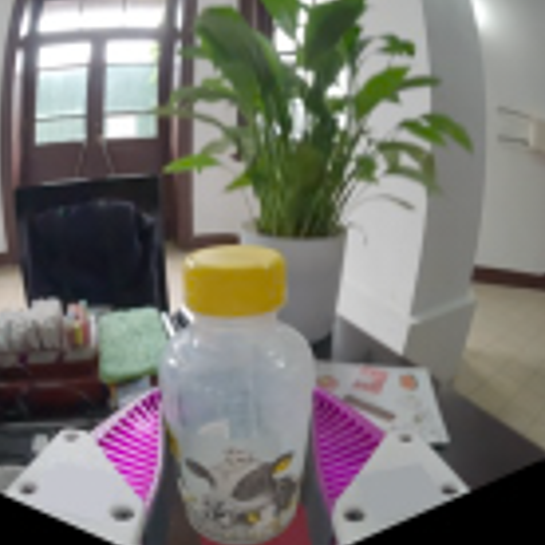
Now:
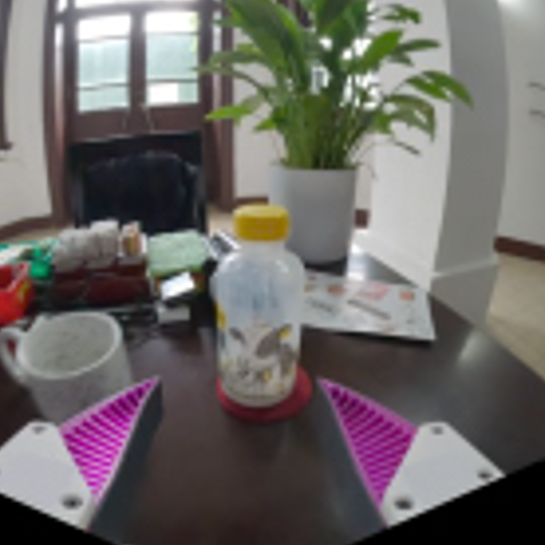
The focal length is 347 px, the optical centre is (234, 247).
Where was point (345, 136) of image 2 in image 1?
[331, 190]
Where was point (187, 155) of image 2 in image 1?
[144, 205]
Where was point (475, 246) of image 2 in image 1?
[453, 286]
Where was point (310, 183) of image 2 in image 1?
[292, 252]
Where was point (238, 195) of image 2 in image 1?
[199, 231]
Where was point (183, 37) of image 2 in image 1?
[143, 68]
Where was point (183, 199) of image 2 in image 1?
[140, 256]
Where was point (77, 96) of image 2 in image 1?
[34, 127]
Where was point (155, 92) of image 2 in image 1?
[113, 125]
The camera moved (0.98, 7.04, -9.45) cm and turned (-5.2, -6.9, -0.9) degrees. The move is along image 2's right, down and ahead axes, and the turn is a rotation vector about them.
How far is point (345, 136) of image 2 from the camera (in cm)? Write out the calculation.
Same point in image 1: (331, 190)
Lens distortion: too large to triangulate
Depth by eye ≈ 53.6 cm
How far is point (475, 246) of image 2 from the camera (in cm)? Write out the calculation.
Same point in image 1: (453, 286)
Lens distortion: too large to triangulate
Depth by eye ≈ 115.0 cm
